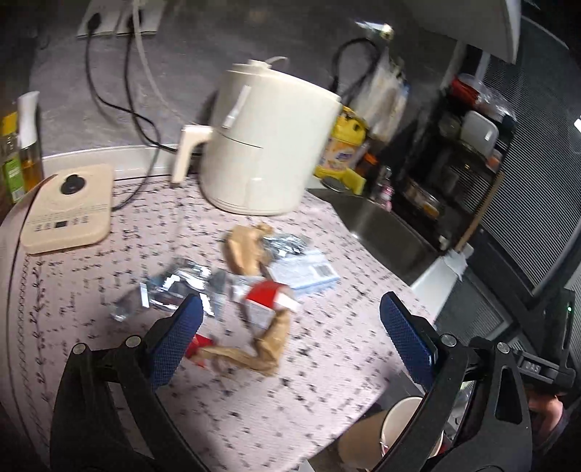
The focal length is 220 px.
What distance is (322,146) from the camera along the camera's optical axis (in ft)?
1.245

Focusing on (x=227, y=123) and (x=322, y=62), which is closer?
(x=227, y=123)

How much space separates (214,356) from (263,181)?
0.874 feet

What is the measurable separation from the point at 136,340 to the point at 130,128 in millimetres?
468

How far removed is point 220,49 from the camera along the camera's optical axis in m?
0.335

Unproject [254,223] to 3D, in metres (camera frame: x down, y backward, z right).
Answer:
(-0.016, -0.390, -0.063)

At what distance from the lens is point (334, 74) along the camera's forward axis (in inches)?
20.47

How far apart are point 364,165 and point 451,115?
39.9 centimetres

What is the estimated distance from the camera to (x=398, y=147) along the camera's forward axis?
2.374 feet

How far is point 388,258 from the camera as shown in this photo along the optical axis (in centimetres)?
69.2

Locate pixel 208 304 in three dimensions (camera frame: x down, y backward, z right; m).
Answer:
(0.078, -0.225, -0.089)

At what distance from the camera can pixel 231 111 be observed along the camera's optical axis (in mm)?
261

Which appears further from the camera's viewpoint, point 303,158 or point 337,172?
point 337,172

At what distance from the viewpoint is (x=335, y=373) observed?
0.220 meters

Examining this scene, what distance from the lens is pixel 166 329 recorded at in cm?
7.3

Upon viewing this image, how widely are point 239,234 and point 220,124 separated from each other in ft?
0.582

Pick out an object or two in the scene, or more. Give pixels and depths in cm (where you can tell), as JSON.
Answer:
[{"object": "beige trash bin", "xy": [365, 443]}, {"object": "beige scale", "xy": [69, 210]}, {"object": "patterned tablecloth", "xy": [320, 366], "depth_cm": 22.2}, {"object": "cream air fryer", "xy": [268, 145], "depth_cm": 31.7}]

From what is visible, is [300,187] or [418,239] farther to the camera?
[418,239]
